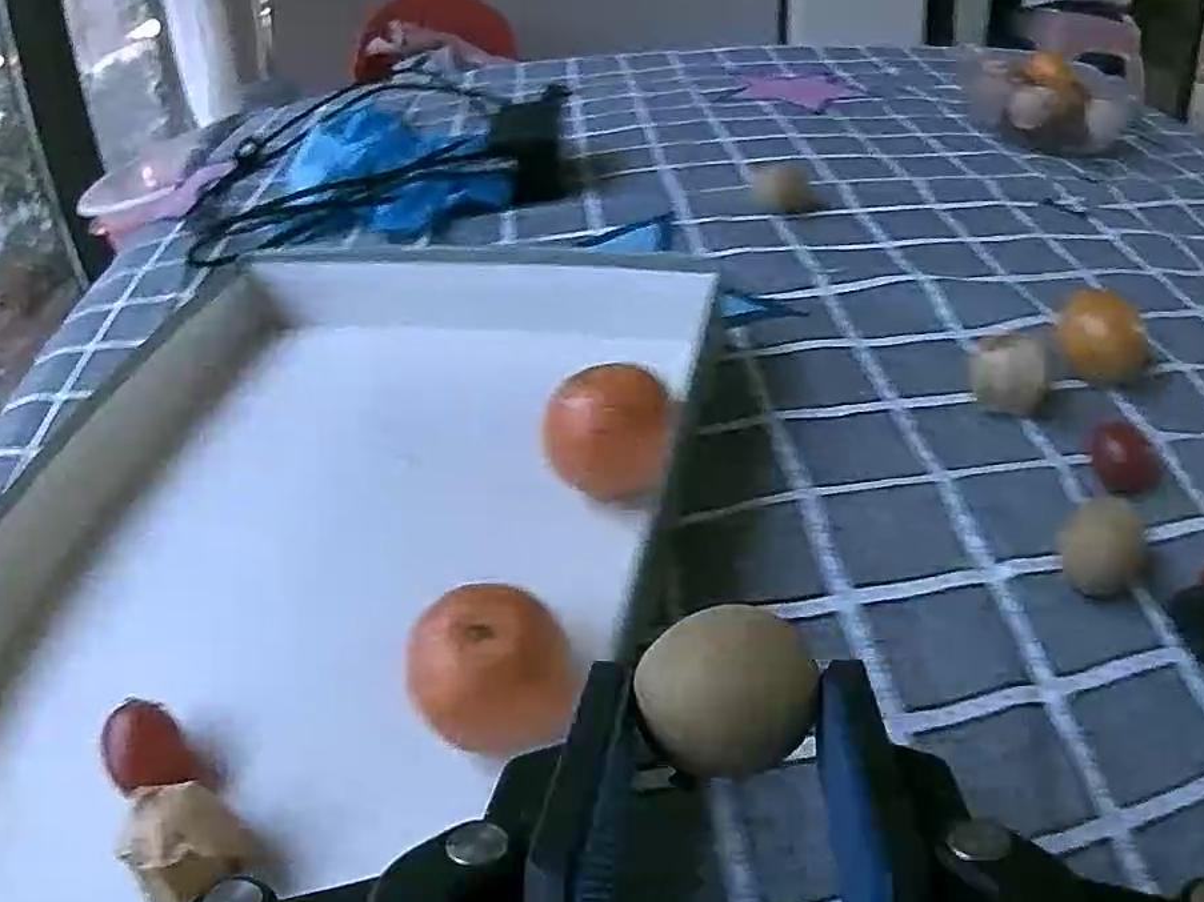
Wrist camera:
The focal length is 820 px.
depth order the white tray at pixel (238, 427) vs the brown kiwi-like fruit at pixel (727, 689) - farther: The white tray.
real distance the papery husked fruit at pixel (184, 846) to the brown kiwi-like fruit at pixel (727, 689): 0.117 metres.
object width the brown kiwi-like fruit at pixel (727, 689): 0.026 metres.
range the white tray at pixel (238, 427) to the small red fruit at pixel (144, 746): 0.148 metres.
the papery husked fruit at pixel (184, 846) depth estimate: 0.125 metres.
